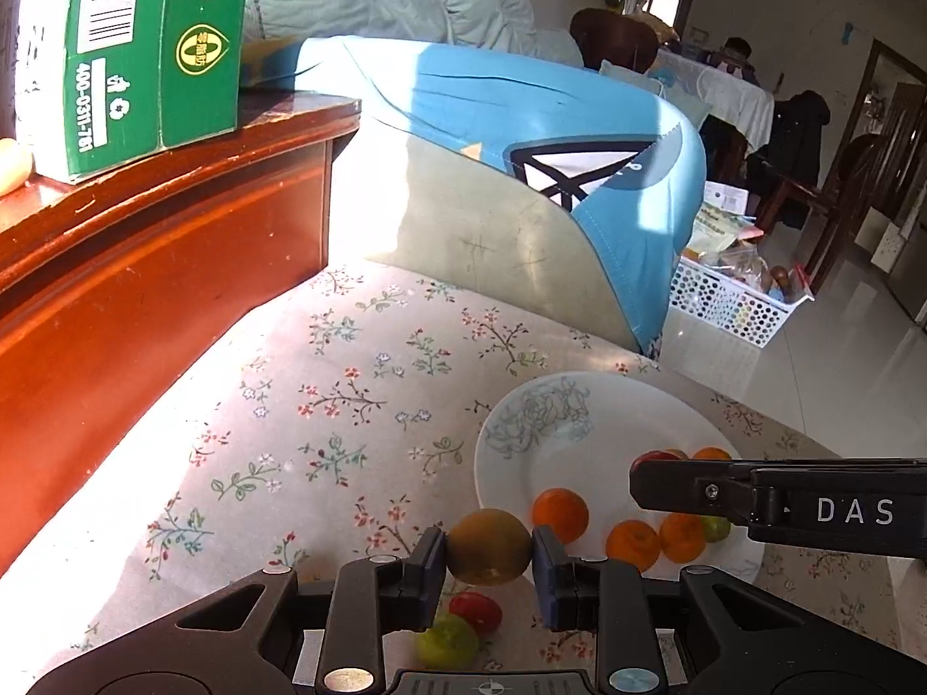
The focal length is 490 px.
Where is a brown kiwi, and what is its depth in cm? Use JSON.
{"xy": [490, 546], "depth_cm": 13.8}
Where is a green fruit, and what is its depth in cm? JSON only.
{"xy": [448, 643], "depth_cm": 19.9}
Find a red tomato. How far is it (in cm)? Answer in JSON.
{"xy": [476, 610], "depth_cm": 22.4}
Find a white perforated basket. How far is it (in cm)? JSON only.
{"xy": [734, 303], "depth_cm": 114.8}
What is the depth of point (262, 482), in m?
0.27
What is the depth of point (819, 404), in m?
1.11
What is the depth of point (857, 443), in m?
1.03
